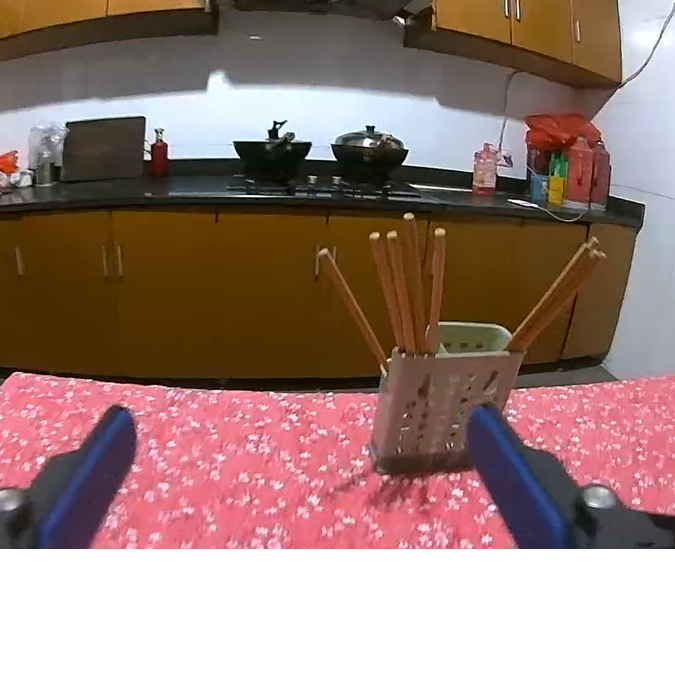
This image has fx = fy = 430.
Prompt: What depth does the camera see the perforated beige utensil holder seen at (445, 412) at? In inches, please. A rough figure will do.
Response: 15 in

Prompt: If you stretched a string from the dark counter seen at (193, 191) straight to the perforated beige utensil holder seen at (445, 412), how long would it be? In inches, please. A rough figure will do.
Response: 51 in

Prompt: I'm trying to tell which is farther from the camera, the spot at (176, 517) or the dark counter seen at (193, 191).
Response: the dark counter seen at (193, 191)

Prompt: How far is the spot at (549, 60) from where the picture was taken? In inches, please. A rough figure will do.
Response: 67 in

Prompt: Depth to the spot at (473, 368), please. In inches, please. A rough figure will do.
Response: 15 in

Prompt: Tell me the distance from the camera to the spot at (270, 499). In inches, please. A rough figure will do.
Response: 14 in

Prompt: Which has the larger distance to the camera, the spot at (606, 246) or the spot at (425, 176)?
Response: the spot at (425, 176)

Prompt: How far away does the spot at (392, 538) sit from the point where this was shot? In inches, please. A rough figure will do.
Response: 13 in

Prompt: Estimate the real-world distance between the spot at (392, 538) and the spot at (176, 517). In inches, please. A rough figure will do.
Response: 7 in

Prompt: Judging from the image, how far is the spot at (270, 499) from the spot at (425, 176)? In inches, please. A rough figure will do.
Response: 75 in

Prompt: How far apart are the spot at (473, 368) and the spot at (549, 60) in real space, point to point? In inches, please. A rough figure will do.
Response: 77 in

